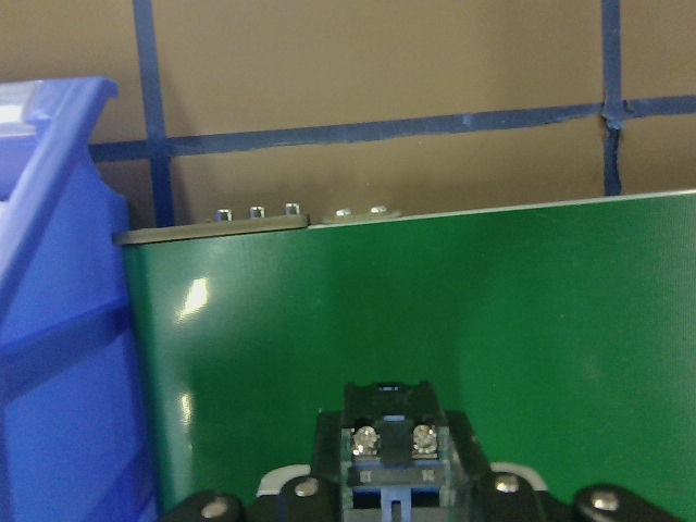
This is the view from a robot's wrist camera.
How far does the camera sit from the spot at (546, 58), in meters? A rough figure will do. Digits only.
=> 0.27
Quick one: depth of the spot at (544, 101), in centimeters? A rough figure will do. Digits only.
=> 27
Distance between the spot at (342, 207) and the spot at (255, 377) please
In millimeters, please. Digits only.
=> 108
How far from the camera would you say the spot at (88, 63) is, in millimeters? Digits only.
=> 265
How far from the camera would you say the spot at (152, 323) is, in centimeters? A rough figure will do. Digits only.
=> 21
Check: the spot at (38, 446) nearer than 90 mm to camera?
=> No.
